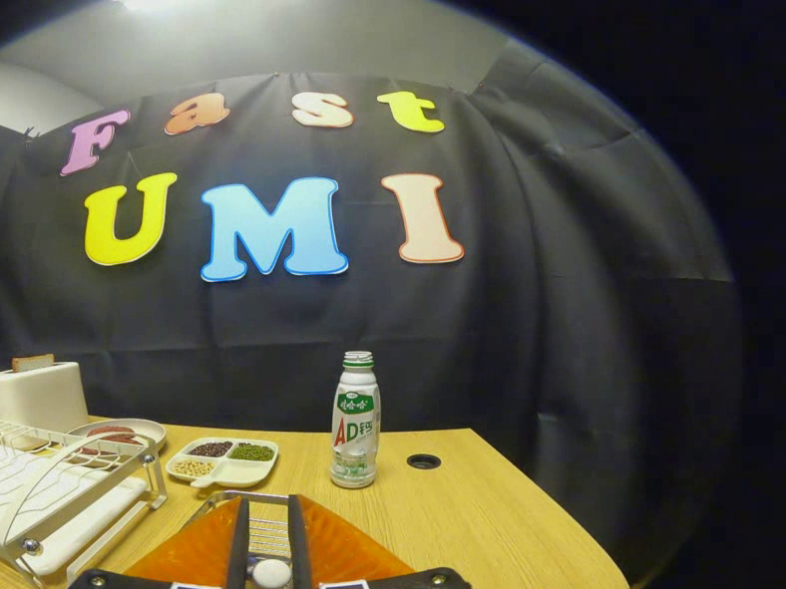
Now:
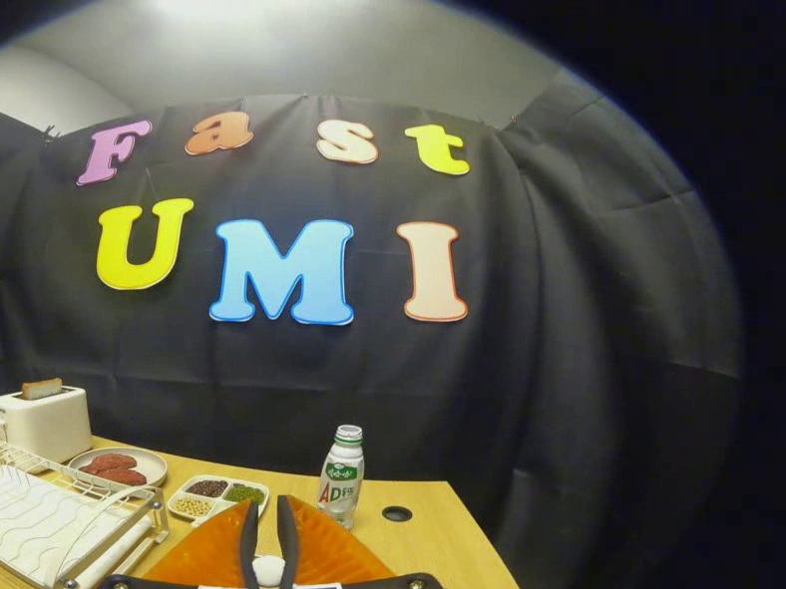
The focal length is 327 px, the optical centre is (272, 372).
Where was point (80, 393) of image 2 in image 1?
[72, 365]
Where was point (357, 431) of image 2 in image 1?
[367, 353]
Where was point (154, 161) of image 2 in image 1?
[134, 145]
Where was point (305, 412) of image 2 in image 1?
[310, 366]
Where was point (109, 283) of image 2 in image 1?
[98, 261]
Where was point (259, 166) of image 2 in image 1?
[239, 138]
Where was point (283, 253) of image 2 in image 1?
[270, 211]
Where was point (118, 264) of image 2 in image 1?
[106, 241]
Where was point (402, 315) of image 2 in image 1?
[398, 259]
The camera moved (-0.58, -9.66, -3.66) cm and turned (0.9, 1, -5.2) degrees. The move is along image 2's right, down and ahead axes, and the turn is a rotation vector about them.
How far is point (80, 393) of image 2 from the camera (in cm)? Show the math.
Match in image 1: (72, 365)
Lens distortion: too large to triangulate
Estimated depth ≈ 61.0 cm
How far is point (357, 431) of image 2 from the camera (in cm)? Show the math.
Match in image 1: (367, 353)
Lens distortion: too large to triangulate
Estimated depth ≈ 41.5 cm
